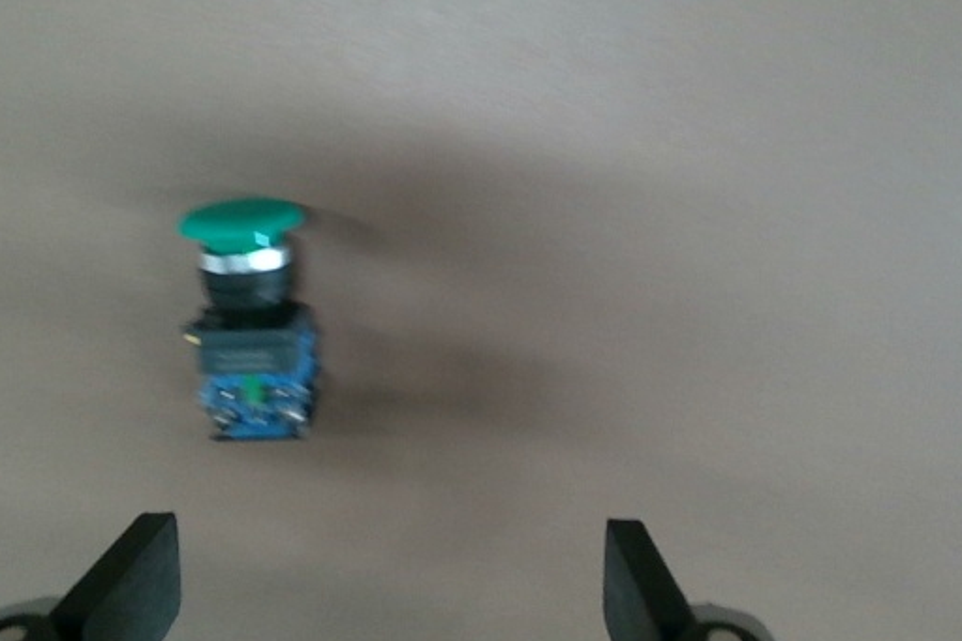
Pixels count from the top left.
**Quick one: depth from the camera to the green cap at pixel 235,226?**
about 0.223 m

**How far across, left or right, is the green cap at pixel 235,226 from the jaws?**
left by 0.053 m

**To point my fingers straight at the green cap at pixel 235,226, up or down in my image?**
up

